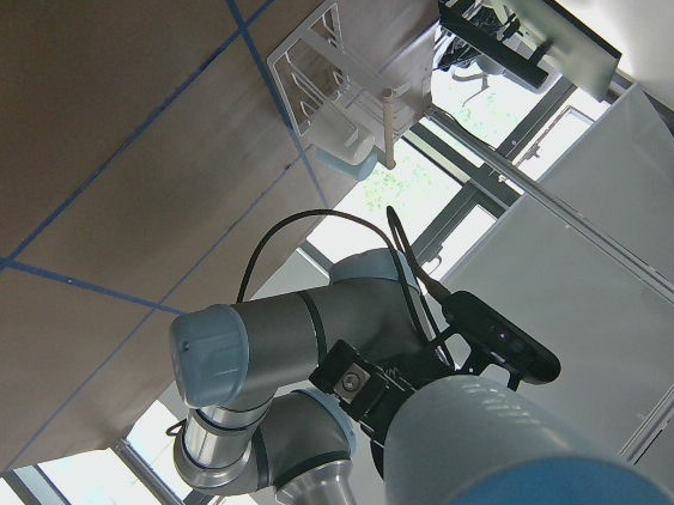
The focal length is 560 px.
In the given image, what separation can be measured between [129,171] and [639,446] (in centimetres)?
117.9

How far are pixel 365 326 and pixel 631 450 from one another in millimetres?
1026

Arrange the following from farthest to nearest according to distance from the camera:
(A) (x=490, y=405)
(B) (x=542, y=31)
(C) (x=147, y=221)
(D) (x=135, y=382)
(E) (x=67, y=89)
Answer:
(D) (x=135, y=382)
(B) (x=542, y=31)
(C) (x=147, y=221)
(E) (x=67, y=89)
(A) (x=490, y=405)

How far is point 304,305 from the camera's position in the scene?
0.48 meters

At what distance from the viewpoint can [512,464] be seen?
12.2 centimetres

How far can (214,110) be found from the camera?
2.491ft

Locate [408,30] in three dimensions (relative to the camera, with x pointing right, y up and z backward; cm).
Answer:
(13.8, 42.8, -106.6)

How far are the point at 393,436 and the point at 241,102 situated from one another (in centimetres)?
68.4

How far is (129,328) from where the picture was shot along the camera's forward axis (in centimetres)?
101.0

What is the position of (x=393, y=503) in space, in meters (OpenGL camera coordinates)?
(0.015, -0.066, -0.147)

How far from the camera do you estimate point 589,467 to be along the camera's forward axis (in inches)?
4.67

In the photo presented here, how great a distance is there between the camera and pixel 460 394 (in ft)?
0.58

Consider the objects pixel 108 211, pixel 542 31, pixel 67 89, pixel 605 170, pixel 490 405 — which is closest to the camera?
pixel 490 405

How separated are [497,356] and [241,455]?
34.7cm

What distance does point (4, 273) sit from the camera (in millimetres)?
661

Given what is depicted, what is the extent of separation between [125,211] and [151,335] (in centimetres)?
41.6

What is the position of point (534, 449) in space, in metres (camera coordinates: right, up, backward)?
(0.045, -0.045, -0.126)

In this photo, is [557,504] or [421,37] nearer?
[557,504]

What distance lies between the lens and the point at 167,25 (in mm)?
591

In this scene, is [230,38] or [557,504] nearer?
[557,504]

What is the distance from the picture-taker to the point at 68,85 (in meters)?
0.55

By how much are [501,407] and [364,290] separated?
348 millimetres

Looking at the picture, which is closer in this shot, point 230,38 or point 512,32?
point 230,38
